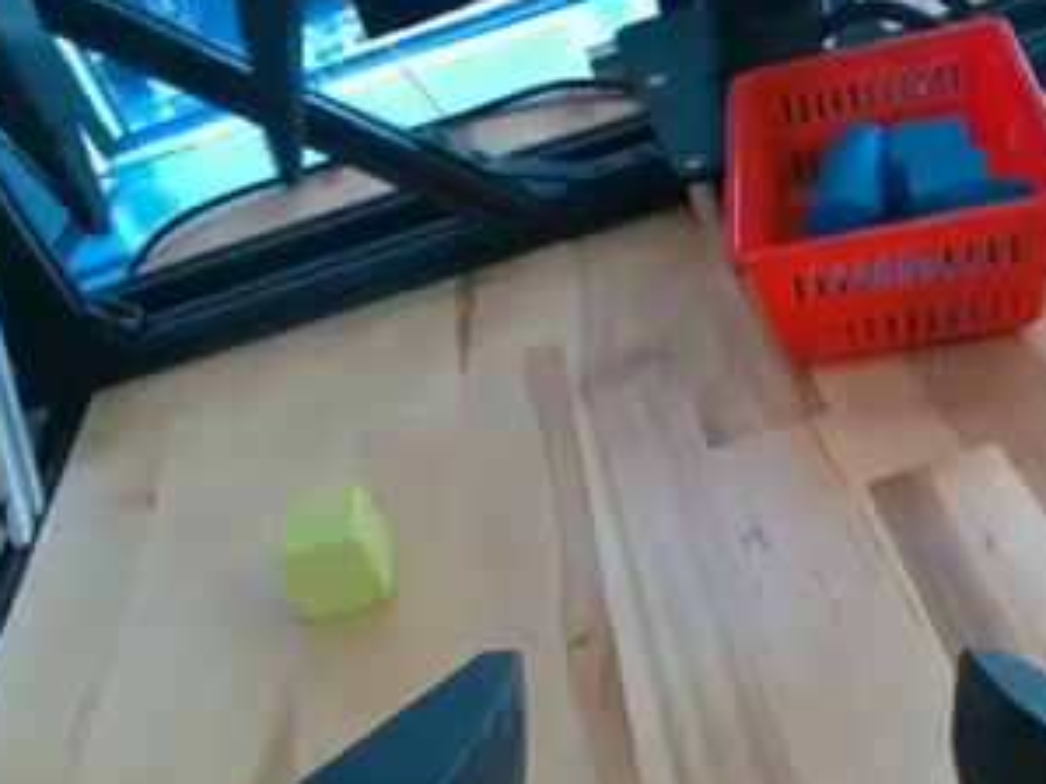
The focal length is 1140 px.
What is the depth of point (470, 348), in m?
0.488
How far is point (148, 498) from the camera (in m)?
0.464
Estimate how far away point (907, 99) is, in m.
0.475
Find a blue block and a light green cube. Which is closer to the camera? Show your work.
Blue block: at (851, 169), depth ≈ 44.5 cm
Light green cube: at (330, 530), depth ≈ 36.1 cm
Compare the depths: 36.1 < 44.5
Closer: light green cube
